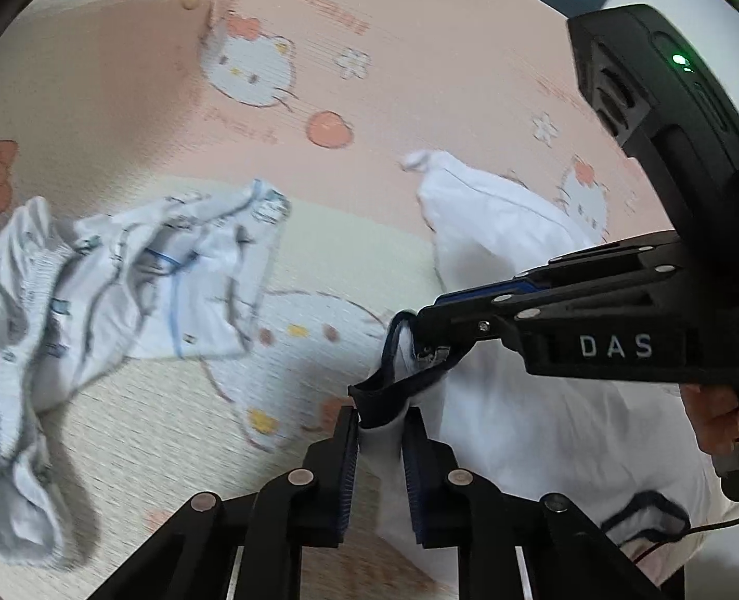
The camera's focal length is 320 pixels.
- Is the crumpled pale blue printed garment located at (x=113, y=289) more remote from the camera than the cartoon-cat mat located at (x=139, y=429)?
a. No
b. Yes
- b
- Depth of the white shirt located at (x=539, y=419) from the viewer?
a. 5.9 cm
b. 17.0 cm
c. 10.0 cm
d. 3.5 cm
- b
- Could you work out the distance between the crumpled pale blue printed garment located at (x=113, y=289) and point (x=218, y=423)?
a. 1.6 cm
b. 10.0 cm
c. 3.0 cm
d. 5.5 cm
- b
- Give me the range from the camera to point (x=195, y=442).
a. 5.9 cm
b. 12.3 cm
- b
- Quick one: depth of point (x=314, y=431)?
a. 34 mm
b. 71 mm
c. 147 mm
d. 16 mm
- c
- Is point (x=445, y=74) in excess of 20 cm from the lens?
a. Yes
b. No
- a
